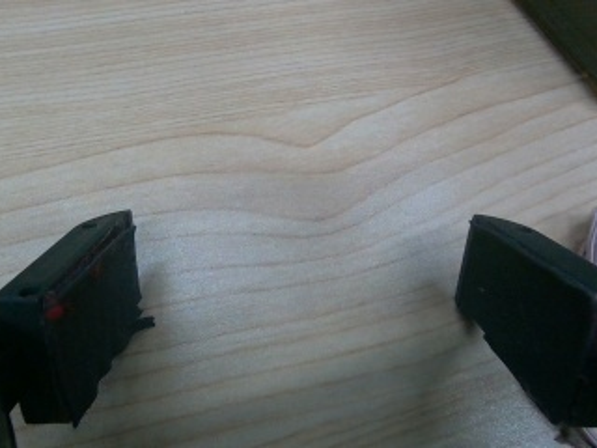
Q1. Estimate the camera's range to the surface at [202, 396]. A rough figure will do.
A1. 9 centimeters

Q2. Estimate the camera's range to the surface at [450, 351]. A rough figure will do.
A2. 10 centimeters

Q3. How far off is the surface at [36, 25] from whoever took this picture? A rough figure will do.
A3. 14 centimeters

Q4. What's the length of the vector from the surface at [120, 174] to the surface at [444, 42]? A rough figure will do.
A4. 12 centimeters

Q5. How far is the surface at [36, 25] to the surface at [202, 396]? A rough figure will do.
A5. 14 centimeters

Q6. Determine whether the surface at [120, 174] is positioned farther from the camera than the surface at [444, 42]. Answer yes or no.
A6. no

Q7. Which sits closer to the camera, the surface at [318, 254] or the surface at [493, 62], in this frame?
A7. the surface at [318, 254]

